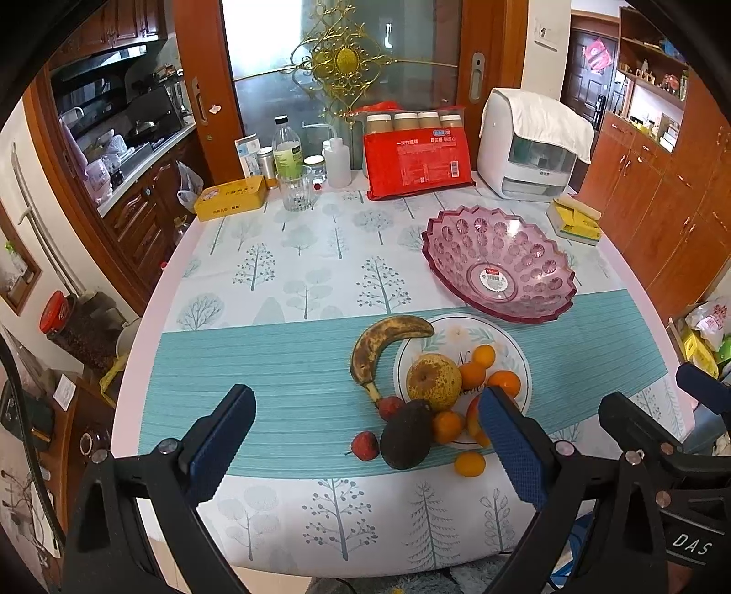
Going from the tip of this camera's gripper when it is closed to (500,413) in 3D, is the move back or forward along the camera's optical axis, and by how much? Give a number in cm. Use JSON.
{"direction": "back", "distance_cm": 4.0}

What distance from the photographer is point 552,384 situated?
13.39 inches

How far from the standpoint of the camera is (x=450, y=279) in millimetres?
430

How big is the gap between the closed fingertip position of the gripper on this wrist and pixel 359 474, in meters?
0.223

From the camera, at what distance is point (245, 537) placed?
0.233 meters

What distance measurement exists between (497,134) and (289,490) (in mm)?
804

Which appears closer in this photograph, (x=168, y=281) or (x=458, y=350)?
(x=458, y=350)

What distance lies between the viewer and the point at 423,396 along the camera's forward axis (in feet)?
0.987

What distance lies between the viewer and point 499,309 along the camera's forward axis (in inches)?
15.80

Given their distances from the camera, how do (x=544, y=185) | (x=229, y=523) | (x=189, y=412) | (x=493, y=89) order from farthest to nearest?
(x=544, y=185), (x=493, y=89), (x=189, y=412), (x=229, y=523)

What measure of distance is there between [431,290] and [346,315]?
14.7cm

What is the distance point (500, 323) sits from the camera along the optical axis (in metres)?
0.409

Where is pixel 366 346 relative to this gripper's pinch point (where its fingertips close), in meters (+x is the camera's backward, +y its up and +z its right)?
(-0.231, -0.012, 0.004)

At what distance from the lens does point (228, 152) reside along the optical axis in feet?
2.134

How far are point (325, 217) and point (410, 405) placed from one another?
0.450m

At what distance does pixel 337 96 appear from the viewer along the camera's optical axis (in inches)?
22.90

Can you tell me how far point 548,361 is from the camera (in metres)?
0.363

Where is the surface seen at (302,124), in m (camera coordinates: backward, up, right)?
(-0.628, 0.502, -0.165)

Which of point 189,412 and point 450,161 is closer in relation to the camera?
point 189,412

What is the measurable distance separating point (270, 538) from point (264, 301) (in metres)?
0.358

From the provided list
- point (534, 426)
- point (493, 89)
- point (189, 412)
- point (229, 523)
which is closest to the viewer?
point (534, 426)

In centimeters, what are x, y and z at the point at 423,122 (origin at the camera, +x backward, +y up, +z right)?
(-54.5, 44.2, 14.0)

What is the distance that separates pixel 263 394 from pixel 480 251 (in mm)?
446

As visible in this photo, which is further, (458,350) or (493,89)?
(493,89)

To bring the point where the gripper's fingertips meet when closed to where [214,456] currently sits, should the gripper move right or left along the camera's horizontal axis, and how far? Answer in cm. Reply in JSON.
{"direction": "left", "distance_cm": 4.8}

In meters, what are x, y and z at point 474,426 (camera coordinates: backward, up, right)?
(-0.285, -0.133, 0.126)

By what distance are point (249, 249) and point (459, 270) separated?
0.410 m
